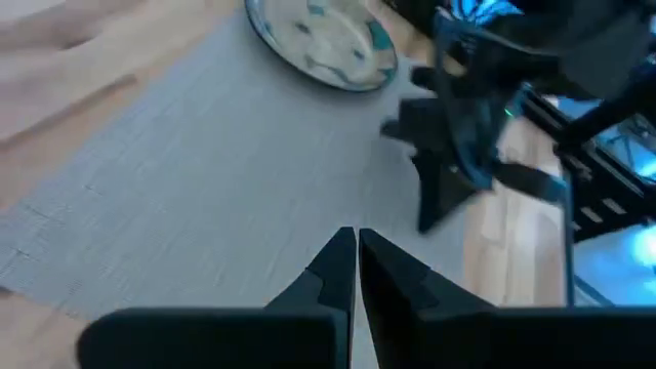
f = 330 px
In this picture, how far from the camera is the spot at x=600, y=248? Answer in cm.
Approximately 205.0 cm.
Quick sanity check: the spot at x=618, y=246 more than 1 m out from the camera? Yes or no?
Yes
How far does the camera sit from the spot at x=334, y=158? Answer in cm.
Its depth is about 34.9 cm.
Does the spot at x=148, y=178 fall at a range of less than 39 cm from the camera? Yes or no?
Yes
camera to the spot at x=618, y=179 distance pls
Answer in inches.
The spot at x=618, y=179 sits about 23.3 in away.
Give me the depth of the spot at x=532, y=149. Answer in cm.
That's 54.8 cm.
